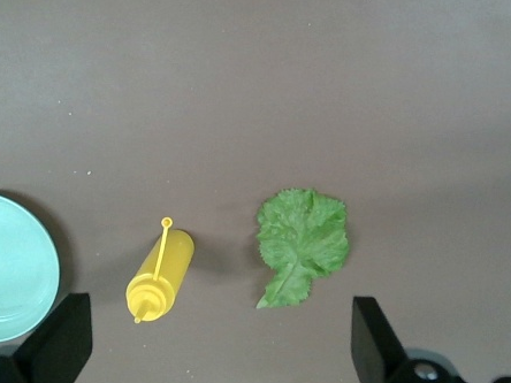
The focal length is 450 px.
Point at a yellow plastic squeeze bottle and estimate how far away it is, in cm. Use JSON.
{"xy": [153, 289], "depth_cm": 42.1}
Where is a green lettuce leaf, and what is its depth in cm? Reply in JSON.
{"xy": [304, 245], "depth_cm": 55.5}
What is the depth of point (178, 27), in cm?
53.5
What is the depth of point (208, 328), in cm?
58.5
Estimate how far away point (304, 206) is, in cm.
55.4
